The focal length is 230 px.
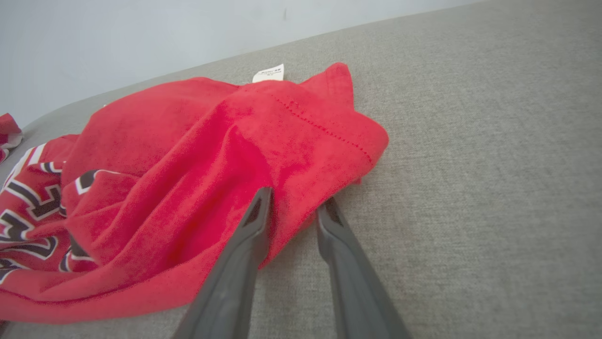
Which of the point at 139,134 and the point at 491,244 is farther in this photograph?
the point at 139,134

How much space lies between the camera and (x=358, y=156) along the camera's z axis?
0.108 metres

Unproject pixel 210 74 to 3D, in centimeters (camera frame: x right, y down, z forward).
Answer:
(-11.6, -14.3, 28.8)

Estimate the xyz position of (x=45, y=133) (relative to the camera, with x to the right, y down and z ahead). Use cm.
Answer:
(-39.2, -8.3, 33.0)

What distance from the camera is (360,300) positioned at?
0.205 feet

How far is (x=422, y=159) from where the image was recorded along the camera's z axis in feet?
0.411

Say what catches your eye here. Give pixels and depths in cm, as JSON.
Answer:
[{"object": "red cloth", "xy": [188, 155], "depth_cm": 12.8}]

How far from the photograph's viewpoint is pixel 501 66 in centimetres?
15.6

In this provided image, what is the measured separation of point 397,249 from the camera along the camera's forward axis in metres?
0.104

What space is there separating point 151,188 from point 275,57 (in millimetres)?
216

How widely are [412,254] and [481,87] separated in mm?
126

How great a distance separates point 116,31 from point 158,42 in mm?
89

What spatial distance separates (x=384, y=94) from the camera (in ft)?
0.544

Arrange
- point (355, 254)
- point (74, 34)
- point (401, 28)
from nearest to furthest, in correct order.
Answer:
1. point (355, 254)
2. point (401, 28)
3. point (74, 34)

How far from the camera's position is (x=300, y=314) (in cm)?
10.0

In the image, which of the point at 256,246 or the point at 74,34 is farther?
the point at 74,34

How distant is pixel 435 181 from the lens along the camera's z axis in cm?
11.6

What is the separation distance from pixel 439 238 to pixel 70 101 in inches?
35.33
